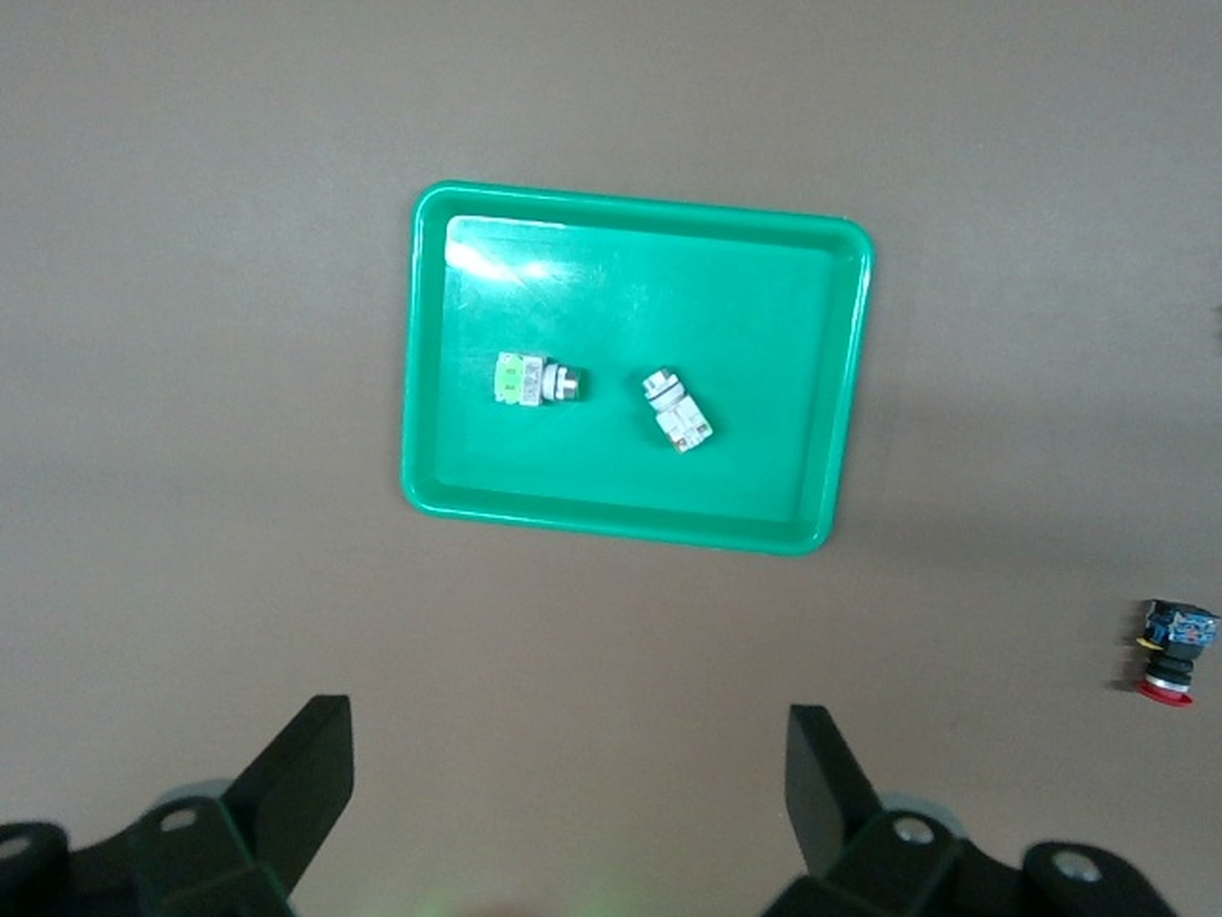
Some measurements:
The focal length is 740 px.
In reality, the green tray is 33.5 cm wide.
